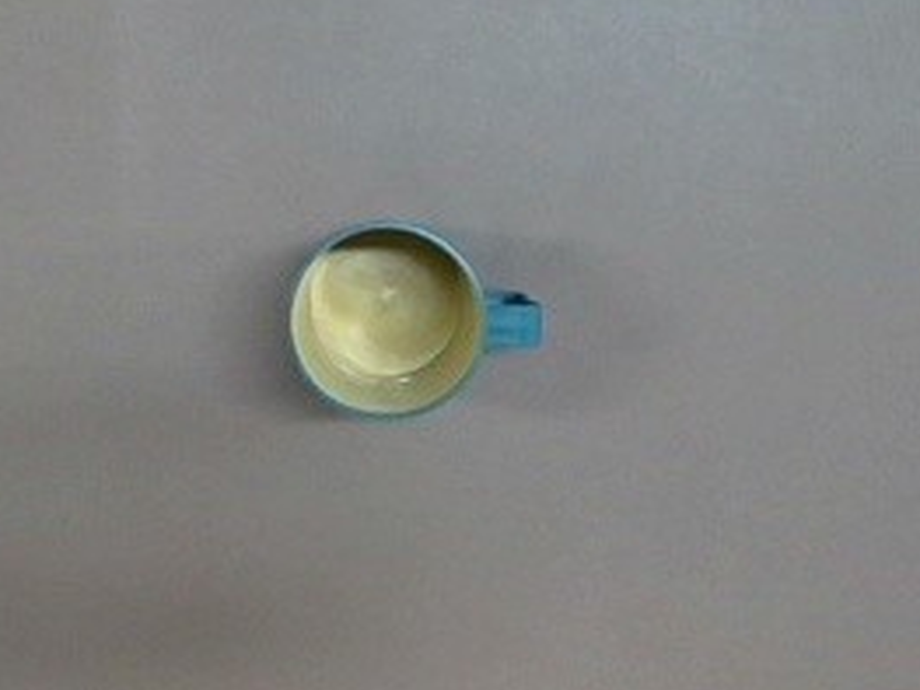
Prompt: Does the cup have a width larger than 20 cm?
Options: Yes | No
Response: No

